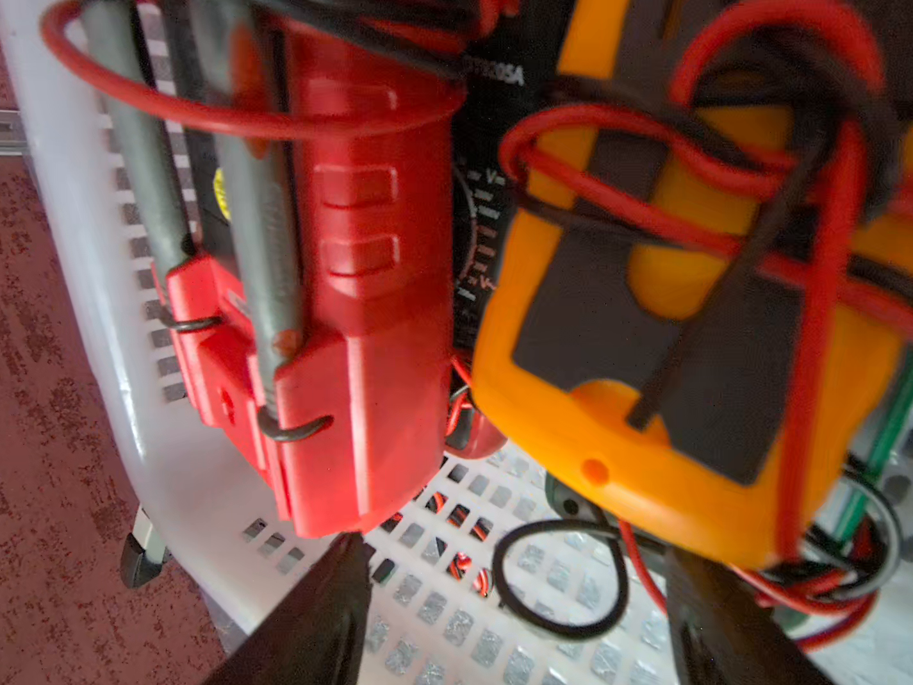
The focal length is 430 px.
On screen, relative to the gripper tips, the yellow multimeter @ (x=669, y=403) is higher.
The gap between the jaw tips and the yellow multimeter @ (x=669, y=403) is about 5.2 centimeters.
